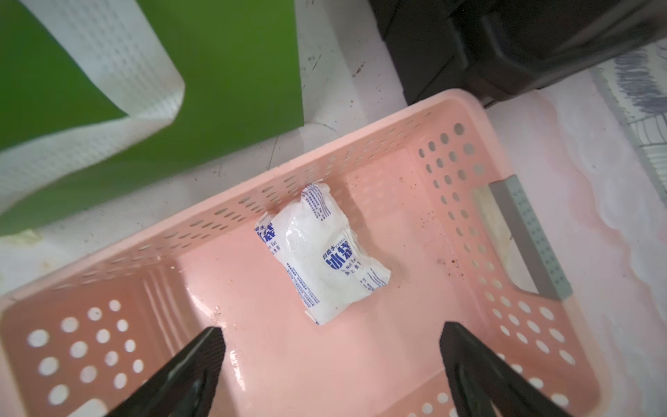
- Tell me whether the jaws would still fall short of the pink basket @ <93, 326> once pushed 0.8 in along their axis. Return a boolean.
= True
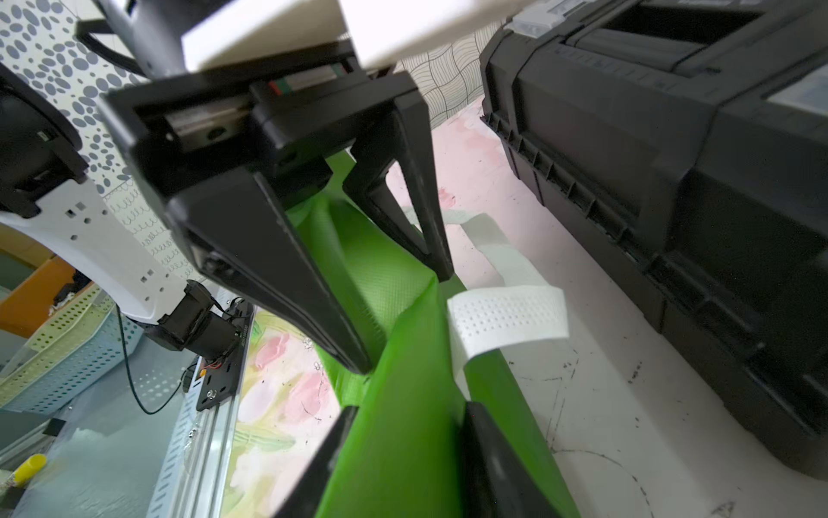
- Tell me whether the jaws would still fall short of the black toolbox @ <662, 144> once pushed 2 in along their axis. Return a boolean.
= True
